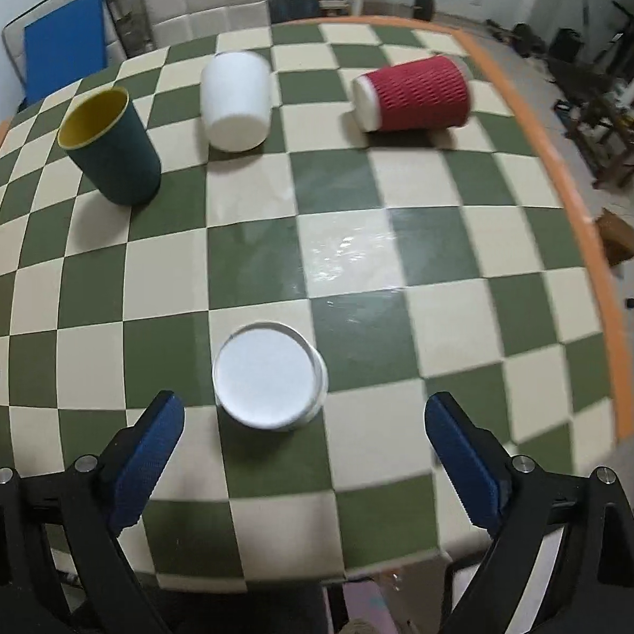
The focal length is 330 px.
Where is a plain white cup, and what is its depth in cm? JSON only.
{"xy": [236, 99], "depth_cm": 25.0}
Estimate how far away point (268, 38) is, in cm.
37.5
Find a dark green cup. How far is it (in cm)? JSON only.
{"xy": [109, 146], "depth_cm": 20.4}
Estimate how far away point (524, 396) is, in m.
0.239
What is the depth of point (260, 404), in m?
0.157
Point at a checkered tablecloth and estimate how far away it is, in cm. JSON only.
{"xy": [360, 272], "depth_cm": 27.0}
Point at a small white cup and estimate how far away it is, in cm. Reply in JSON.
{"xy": [270, 384], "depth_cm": 16.0}
